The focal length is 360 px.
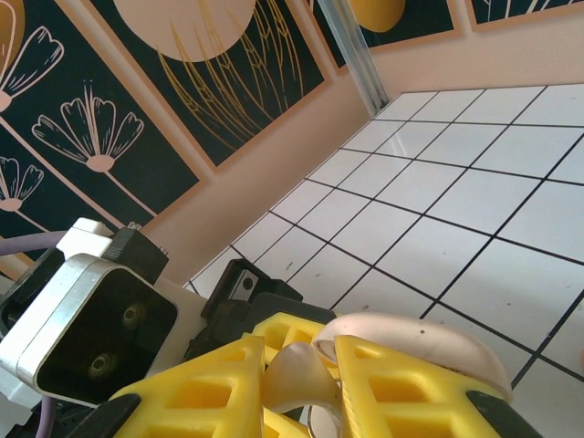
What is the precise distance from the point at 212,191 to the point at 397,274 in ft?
1.42

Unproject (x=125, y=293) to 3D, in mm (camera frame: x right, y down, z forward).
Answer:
(-56, 24, 120)

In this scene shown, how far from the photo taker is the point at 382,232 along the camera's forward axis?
0.49 m

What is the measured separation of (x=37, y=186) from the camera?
1.914ft

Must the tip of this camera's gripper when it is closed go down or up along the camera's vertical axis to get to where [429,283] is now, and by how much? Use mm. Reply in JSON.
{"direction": "down", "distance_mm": 32}

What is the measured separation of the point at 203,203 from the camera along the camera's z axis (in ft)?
2.37

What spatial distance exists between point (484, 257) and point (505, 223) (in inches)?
2.14

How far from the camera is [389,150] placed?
0.65 meters

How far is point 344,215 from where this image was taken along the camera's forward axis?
0.57 metres

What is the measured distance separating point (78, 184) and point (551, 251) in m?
0.68

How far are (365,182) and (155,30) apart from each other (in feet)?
1.45

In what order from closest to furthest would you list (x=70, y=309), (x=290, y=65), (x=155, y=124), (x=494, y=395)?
(x=494, y=395) → (x=70, y=309) → (x=155, y=124) → (x=290, y=65)

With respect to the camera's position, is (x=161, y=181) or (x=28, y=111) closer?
(x=28, y=111)

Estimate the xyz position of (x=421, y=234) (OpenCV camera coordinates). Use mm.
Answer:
(163, 14, 454)

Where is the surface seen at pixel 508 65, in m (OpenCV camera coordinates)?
(0.346, -0.251, 0.569)

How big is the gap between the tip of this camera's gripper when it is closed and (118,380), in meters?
0.07

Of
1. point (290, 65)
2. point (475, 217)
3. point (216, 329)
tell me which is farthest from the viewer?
point (290, 65)

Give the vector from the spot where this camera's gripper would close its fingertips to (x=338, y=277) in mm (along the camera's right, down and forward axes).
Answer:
(59, 38, 381)

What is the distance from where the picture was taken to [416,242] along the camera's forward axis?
44.9 cm

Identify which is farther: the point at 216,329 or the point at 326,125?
the point at 326,125

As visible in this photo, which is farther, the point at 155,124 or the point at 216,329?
the point at 155,124

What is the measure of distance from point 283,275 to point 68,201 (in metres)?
0.39

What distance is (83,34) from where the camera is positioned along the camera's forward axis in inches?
22.20

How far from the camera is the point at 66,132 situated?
584mm

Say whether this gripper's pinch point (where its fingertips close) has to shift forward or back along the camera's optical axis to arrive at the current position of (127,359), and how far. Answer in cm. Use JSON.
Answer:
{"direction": "forward", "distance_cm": 2.9}

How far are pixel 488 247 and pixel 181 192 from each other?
21.07 inches

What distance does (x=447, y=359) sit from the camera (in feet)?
0.28
